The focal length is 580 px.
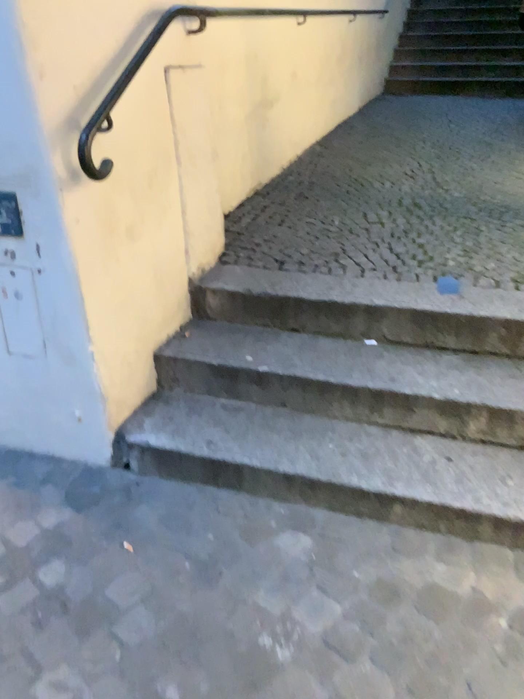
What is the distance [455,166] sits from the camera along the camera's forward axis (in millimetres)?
3844

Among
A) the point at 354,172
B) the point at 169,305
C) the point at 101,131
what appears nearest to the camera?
the point at 101,131

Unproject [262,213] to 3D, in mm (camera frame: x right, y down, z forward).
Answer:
(5, -645, 2920)

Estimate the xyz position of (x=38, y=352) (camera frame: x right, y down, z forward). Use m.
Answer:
(-0.70, 0.03, 1.82)

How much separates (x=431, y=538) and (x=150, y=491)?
2.72 ft

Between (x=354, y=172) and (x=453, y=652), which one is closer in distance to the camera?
(x=453, y=652)

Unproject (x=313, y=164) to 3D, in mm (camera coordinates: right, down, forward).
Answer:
(350, -1177, 3859)

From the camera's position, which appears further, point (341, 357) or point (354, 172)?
point (354, 172)

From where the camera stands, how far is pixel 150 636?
1343 mm

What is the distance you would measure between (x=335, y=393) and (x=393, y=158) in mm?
2678

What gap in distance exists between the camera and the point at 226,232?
273 cm

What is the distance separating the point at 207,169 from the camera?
2.27 metres

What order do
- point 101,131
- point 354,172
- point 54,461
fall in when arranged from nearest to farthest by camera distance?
point 101,131
point 54,461
point 354,172

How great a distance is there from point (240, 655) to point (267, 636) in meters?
0.08

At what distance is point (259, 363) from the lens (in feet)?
6.43

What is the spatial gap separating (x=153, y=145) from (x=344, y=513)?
51.6 inches

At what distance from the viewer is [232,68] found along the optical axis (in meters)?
2.69

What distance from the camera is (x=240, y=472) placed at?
5.82 ft

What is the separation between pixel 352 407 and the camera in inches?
73.8

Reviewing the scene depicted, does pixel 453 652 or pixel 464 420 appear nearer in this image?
pixel 453 652

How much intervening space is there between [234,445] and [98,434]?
1.47 ft

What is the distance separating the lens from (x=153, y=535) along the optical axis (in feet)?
5.36

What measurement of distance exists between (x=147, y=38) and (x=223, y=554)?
5.00ft
